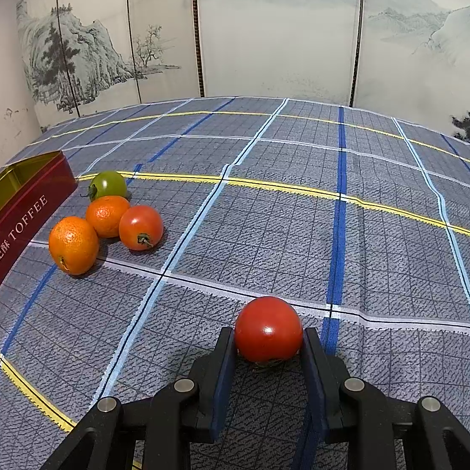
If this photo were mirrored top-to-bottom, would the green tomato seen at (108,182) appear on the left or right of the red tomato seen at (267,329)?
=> left
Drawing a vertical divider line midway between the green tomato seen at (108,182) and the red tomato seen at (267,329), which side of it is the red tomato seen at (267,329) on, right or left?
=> right
